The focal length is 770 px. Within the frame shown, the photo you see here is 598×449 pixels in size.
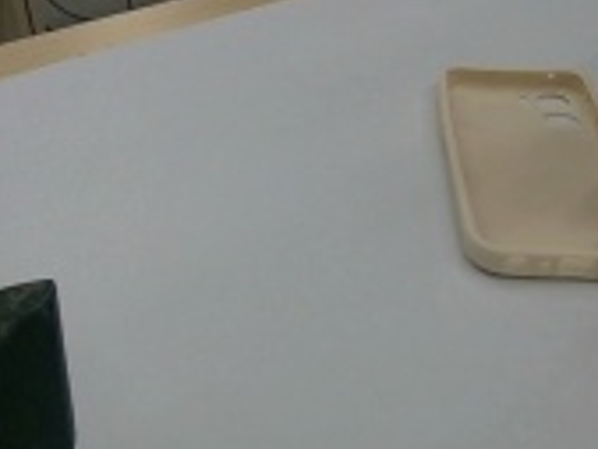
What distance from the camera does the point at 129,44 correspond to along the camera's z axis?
18.78 inches

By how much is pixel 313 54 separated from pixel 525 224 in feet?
0.641

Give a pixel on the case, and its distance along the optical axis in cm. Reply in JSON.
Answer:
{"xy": [525, 157], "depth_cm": 36.5}

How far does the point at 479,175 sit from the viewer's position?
35.1 centimetres

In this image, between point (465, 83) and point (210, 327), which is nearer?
point (210, 327)

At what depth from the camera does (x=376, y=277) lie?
11.62 inches

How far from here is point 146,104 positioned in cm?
41.3

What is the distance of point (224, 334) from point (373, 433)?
0.066m

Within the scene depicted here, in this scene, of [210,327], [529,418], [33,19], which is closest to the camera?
[529,418]

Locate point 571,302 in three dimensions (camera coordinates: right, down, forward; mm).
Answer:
(104, 29, 283)

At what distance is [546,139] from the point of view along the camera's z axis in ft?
1.238

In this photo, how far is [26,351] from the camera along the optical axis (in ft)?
0.274

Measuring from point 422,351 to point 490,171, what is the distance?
0.404ft

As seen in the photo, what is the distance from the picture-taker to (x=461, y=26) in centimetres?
50.1

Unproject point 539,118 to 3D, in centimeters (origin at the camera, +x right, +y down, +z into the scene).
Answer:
(12.7, -5.6, 39.5)

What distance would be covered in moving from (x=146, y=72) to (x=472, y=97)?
18.1cm

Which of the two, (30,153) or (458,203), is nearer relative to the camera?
(458,203)

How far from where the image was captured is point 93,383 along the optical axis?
0.252m
